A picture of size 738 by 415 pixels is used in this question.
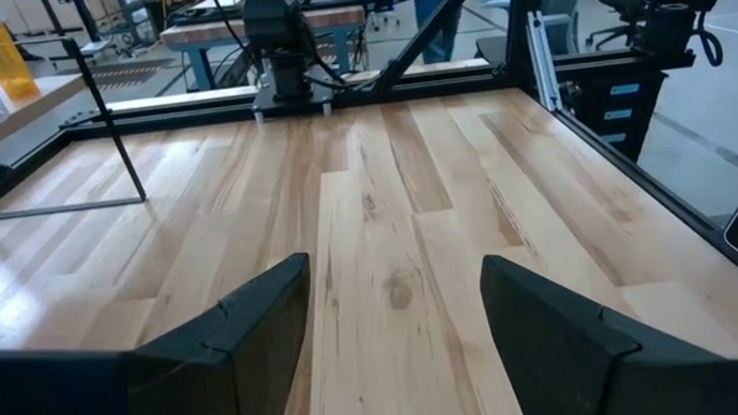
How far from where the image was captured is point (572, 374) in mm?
69

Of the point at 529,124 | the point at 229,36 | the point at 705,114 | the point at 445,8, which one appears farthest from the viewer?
the point at 705,114

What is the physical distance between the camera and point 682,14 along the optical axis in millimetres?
593

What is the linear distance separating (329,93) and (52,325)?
45.5 centimetres

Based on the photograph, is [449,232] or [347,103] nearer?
[449,232]

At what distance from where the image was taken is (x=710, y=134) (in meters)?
2.010

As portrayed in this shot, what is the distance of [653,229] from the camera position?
335mm

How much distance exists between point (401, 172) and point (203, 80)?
1.458m

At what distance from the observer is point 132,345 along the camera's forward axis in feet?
0.946

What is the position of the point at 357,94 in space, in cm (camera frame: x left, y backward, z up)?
(1.8, -63.1, 17.9)

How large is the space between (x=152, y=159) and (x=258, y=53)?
218 millimetres

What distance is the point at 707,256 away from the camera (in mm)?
304

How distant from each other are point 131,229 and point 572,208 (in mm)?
438

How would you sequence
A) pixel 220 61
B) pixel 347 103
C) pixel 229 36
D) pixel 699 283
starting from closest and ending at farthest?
pixel 699 283
pixel 347 103
pixel 229 36
pixel 220 61

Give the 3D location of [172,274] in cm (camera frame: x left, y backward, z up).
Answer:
(17.1, -34.7, -5.9)

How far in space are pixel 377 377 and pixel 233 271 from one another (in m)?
0.163

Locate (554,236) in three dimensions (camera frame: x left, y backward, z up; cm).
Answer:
(-15.7, -34.0, -2.5)

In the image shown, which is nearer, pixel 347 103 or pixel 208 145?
pixel 208 145

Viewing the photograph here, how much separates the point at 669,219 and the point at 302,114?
1.612 feet

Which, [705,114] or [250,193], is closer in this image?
[250,193]

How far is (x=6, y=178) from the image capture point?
513 mm

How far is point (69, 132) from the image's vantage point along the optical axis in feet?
2.069

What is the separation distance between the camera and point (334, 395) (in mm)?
242
